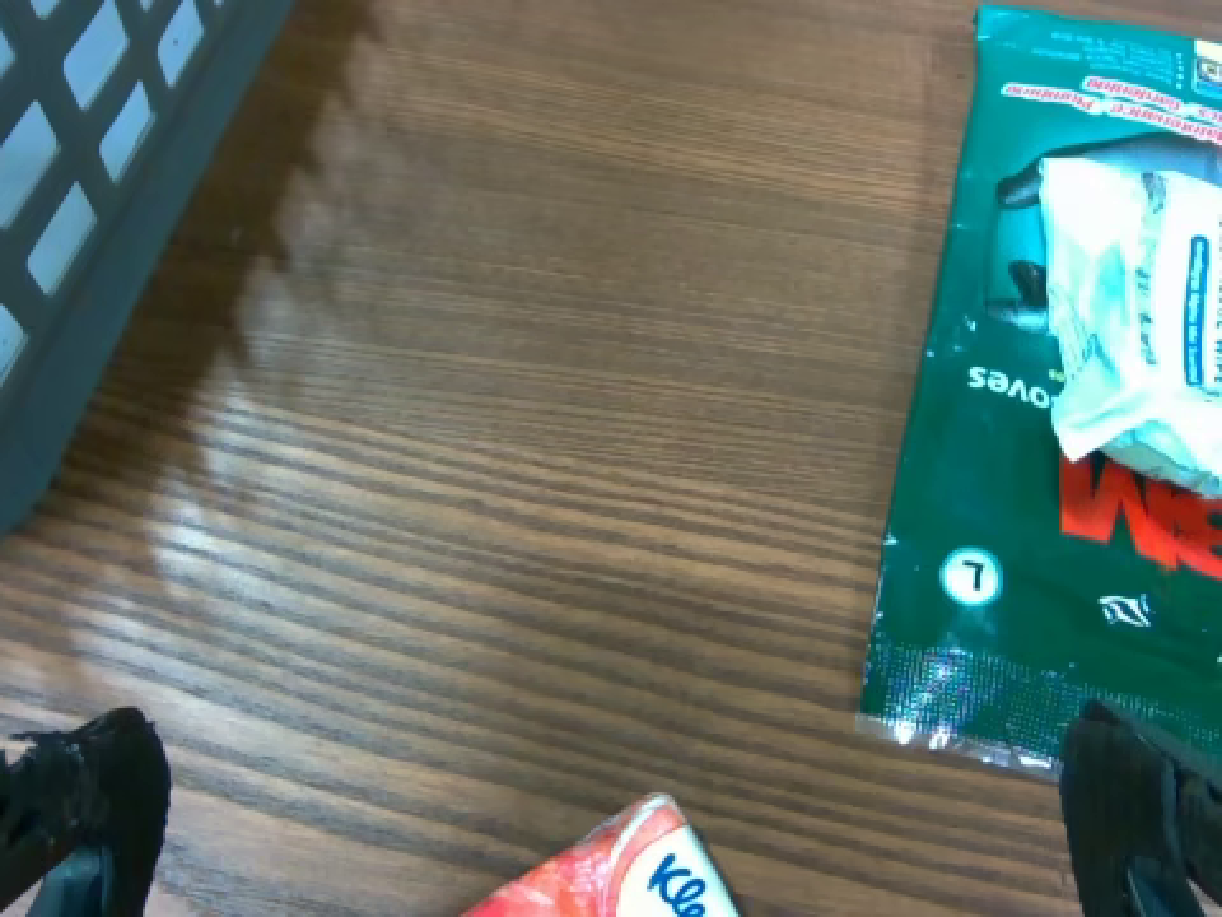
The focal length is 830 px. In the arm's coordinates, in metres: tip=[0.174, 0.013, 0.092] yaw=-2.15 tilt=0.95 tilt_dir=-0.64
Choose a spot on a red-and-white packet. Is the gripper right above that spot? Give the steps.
Red-and-white packet: pixel (640, 869)
Spot straight below the gripper: (587, 825)
Offset right in the picture: about 0.011 m
Offset up in the picture: about -0.010 m
Picture right, in the arm's axes = (cos(yaw), sin(yaw)) = (cos(-2.15), sin(-2.15)) = (-0.547, -0.837)
Picture up, in the arm's axes = (-sin(yaw), cos(yaw)) = (0.837, -0.547)
Move = offset right * picture right + offset up * picture up = 0.011 * (-0.547, -0.837) + (-0.010) * (0.837, -0.547) = (-0.014, -0.004) m
New position = tip + move = (0.174, 0.013) + (-0.014, -0.004) = (0.160, 0.009) m
Distance to move = sqrt((-0.014)^2 + (-0.004)^2) = 0.015 m
Lined up (within 0.02 m)? 0.015 < 0.02, so yes
